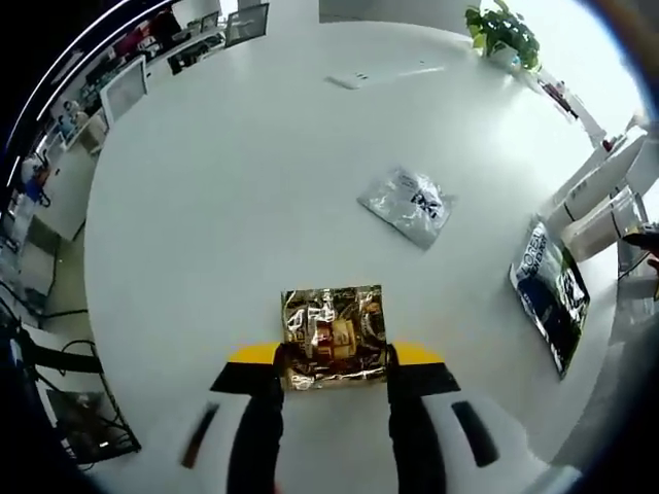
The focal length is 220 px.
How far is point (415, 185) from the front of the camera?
0.164 metres

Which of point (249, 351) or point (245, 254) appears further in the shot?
point (245, 254)

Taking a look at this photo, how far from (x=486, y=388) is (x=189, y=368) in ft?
0.713

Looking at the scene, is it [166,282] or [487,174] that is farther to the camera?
[487,174]

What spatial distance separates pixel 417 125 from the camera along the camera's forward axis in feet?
0.652

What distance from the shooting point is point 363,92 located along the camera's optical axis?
226mm

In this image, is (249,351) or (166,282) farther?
(166,282)

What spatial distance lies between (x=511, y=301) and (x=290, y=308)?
0.166 m

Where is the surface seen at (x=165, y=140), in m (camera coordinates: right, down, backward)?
(-0.243, -0.154, -0.214)

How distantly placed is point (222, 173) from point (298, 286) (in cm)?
13.1

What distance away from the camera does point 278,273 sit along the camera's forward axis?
0.464 ft

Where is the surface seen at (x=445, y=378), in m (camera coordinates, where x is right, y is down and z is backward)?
(0.046, 0.053, -0.068)

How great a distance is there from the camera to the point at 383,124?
198mm

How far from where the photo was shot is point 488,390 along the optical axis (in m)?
0.102

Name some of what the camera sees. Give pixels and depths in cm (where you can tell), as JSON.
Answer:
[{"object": "blue-black sachet", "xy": [549, 293]}, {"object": "white table", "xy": [237, 185], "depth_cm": 17.1}, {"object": "silver sachet", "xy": [405, 206], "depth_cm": 15.6}, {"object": "potted plant", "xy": [505, 31]}, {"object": "crinkled gold foil packet", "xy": [334, 338], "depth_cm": 11.4}]

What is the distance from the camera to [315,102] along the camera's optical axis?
0.710ft

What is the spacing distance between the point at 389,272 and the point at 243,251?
10.3cm

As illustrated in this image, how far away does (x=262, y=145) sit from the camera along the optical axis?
0.188m
